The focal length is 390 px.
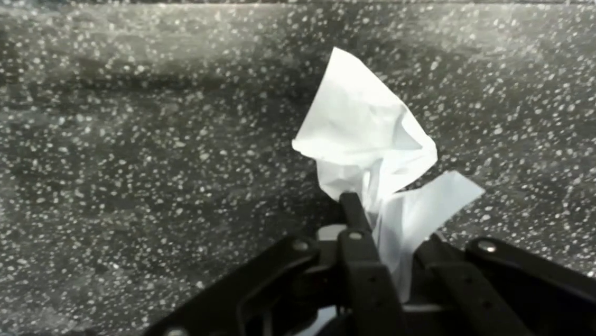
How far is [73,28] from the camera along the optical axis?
160mm

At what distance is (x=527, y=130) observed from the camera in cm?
17.6

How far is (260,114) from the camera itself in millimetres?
172

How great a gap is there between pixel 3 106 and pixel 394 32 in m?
0.17

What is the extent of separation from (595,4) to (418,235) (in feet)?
0.41

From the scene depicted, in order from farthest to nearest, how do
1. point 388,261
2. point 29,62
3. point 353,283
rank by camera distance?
point 29,62, point 388,261, point 353,283

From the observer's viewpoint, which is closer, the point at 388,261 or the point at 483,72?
the point at 388,261

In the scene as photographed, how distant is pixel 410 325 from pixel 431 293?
0.73 inches

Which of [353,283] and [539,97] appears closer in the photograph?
[353,283]

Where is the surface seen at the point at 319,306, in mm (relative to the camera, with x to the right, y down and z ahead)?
(7, 44, 123)

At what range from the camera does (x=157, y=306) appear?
205 millimetres

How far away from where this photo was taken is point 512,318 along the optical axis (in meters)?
0.08

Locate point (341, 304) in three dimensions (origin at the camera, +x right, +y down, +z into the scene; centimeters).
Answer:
(1.3, 3.9, 11.2)

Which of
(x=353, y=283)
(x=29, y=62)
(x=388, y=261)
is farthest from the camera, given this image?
(x=29, y=62)

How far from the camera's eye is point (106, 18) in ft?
0.52

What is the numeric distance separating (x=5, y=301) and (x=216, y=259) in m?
0.12

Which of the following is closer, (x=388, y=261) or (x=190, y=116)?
(x=388, y=261)

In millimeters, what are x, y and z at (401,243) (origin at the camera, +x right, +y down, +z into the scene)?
(35, 26, 133)

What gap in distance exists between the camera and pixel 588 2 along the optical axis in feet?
0.52

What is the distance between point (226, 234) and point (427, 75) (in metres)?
0.12

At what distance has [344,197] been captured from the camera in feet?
0.53

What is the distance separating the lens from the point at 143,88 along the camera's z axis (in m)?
0.17

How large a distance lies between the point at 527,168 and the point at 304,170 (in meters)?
0.10
